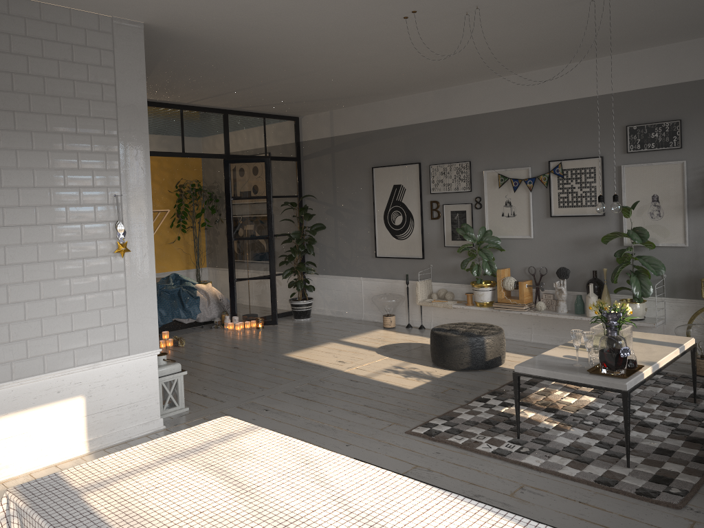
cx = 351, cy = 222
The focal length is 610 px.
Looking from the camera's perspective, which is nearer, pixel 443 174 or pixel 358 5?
pixel 358 5

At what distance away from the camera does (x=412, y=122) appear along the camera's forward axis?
7830mm

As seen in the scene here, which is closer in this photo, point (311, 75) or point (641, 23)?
point (641, 23)

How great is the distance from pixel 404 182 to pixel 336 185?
1275 mm

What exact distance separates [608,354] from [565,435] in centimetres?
73

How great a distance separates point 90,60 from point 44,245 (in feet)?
4.22

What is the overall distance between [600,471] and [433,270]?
4329 millimetres

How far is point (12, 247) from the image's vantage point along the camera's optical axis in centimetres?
379

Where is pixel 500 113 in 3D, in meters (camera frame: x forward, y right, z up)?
(6.97, 1.70, 1.25)

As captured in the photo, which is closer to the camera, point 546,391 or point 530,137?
point 546,391

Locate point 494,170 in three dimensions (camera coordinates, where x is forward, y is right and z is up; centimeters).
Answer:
(702, 165, 60)

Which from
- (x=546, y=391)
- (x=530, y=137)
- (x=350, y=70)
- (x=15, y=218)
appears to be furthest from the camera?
(x=530, y=137)

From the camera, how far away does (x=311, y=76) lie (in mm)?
6493

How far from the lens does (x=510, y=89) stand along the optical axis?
6.87 meters

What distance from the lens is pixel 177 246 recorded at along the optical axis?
10747 mm

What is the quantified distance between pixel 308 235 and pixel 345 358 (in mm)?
2516

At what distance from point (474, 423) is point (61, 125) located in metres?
3.48

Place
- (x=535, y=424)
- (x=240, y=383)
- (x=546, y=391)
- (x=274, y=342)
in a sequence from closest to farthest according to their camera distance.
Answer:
(x=535, y=424) < (x=546, y=391) < (x=240, y=383) < (x=274, y=342)

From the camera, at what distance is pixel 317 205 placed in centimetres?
911

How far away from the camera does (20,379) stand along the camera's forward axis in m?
3.82

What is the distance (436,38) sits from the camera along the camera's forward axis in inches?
204

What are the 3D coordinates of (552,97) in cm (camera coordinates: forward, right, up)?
(654, 215, 134)

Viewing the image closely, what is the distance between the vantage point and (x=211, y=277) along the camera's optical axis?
11.1m
